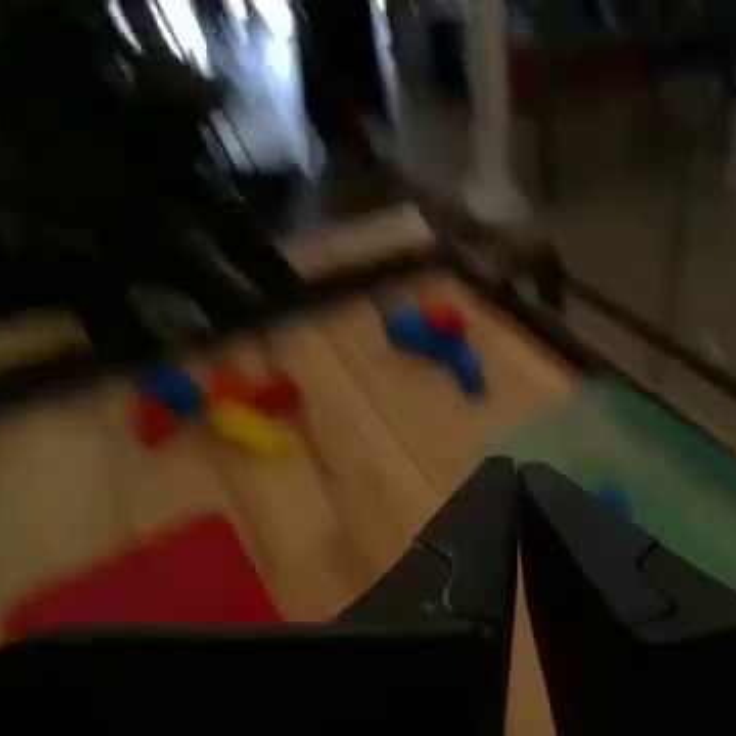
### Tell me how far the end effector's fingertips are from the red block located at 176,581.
~317 mm

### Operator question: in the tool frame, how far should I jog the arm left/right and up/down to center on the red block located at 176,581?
left 166 mm, down 178 mm

